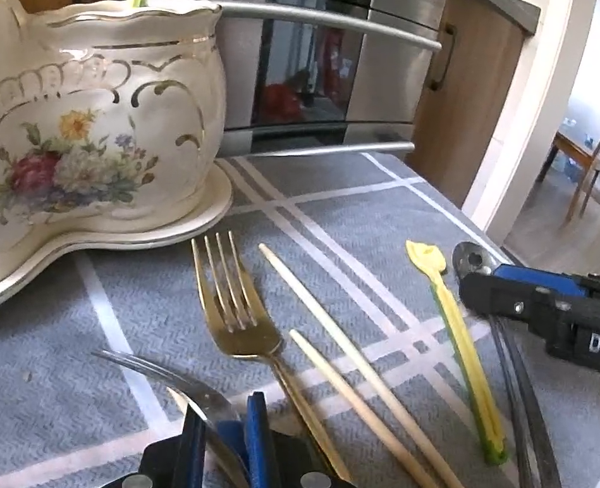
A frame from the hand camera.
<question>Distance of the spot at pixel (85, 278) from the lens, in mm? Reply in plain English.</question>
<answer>The spot at pixel (85, 278) lies at roughly 162mm from the camera.</answer>
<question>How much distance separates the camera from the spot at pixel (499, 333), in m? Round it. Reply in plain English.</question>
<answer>The camera is separated from the spot at pixel (499, 333) by 0.20m.</answer>
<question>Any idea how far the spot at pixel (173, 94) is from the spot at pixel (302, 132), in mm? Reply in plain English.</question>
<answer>In the real scene, the spot at pixel (173, 94) and the spot at pixel (302, 132) are separated by 513mm, point to point.</answer>
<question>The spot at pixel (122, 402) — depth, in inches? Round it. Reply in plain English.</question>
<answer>The z-distance from the camera to the spot at pixel (122, 402) is 5in.</answer>
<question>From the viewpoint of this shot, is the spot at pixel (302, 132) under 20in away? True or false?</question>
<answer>false</answer>
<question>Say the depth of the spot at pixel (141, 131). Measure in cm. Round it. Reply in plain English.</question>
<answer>The depth of the spot at pixel (141, 131) is 13cm.</answer>
